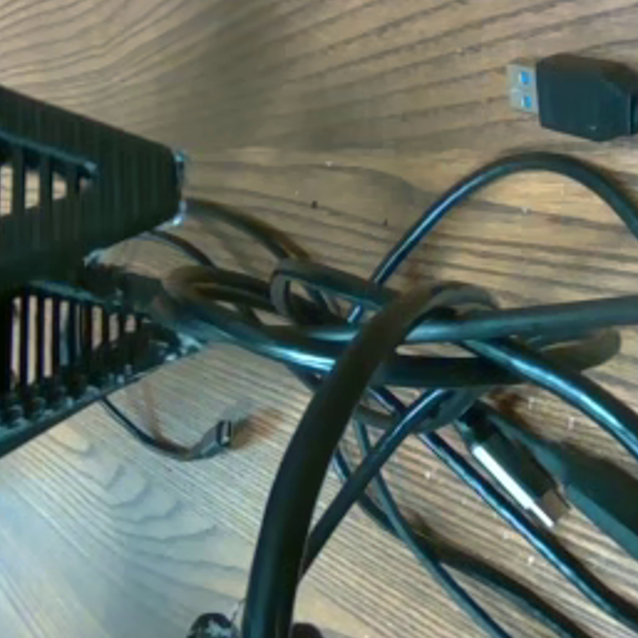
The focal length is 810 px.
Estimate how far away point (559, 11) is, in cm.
19.2
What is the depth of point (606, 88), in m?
0.171
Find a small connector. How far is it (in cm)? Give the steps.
Position in the image: (594, 100)
Opposite edges: (580, 134), (599, 60)
Size in pixels = √((599 − 580)² + (134 − 60)²) = 76 px
Real size ≈ 1.6 cm
Distance = focal length × real size / size in pixels = 810 × 1.6 / 76 = 17.1 cm
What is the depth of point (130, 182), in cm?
14.8
